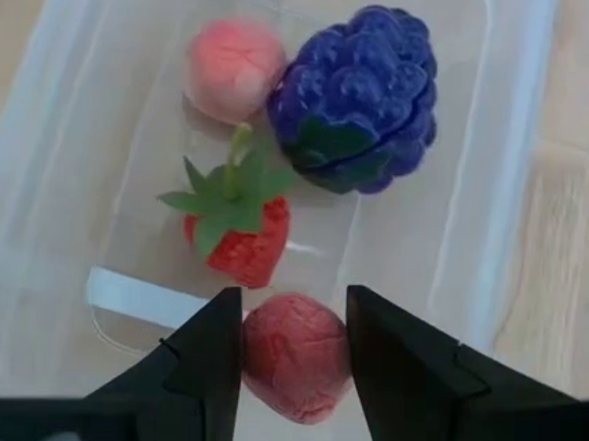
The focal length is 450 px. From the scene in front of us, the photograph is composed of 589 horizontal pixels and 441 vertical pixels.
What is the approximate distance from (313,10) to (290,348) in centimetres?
13.1

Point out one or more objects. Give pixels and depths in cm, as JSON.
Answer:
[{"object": "pink fruit", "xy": [233, 66], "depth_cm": 13.0}, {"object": "small strawberry", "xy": [241, 233], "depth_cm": 12.3}, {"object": "pinkish-red fruit", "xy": [293, 358], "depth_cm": 9.3}]

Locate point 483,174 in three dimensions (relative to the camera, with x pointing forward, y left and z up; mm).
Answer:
(186, -74, 18)

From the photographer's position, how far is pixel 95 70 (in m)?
0.146

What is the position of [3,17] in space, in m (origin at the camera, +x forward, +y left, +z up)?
(0.139, 0.095, 0.067)

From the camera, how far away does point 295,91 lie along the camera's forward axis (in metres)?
0.127

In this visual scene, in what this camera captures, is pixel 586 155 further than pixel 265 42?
Yes

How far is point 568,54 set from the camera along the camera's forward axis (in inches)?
7.99

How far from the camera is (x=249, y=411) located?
15.0 cm

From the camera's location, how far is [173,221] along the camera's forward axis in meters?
0.149

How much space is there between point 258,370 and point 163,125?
93 mm

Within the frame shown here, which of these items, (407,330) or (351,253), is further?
(351,253)

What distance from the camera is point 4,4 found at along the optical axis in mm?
140

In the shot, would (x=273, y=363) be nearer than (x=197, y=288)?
Yes

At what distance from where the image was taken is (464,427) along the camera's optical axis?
59mm

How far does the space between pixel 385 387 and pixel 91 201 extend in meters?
0.108

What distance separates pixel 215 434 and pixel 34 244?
0.334ft

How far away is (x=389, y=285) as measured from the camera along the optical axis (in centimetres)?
16.9
